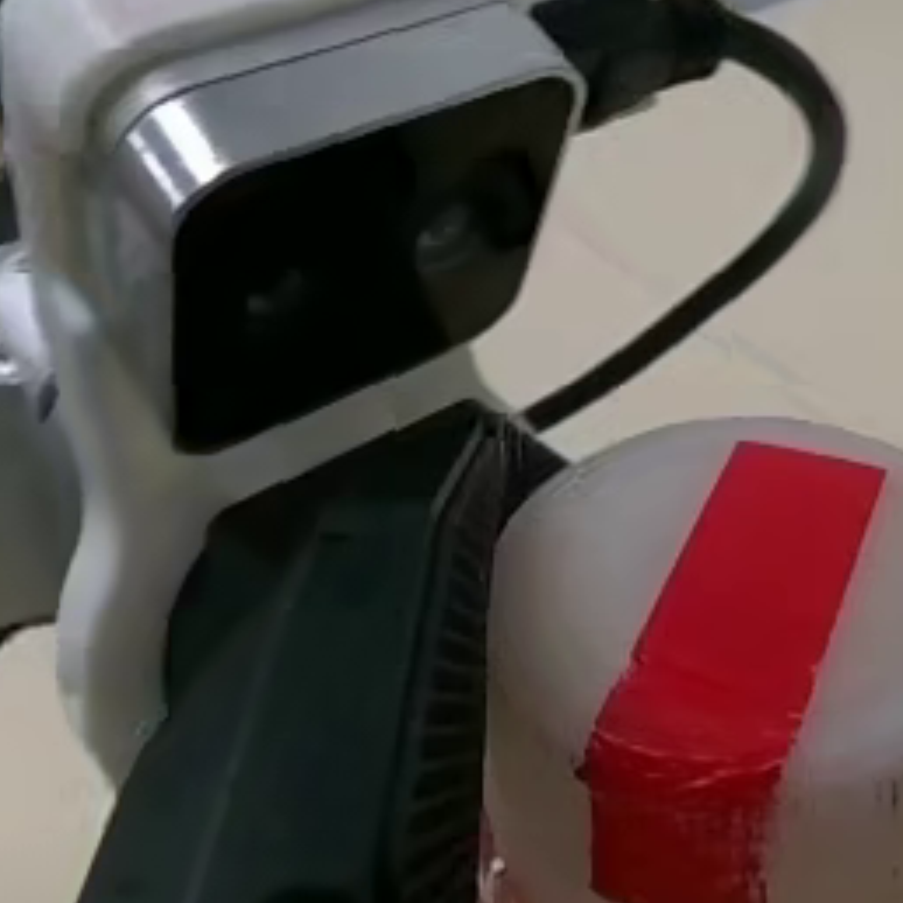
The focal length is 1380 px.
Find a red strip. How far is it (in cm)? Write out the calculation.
Position in the image: (701, 715)
Edges: (631, 655), (806, 703)
Size in the image = sqrt((806 - 631)^2 + (703 - 655)^2) = 181 px
True size ≈ 1.1 cm
Distance = focal length * true size / size in the image = 1380 * 1.1 / 181 = 8.4 cm
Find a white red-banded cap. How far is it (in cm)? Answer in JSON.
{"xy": [764, 624], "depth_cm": 8.6}
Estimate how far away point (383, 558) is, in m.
0.08
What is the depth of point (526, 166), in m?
0.14
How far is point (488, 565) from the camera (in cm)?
9.5
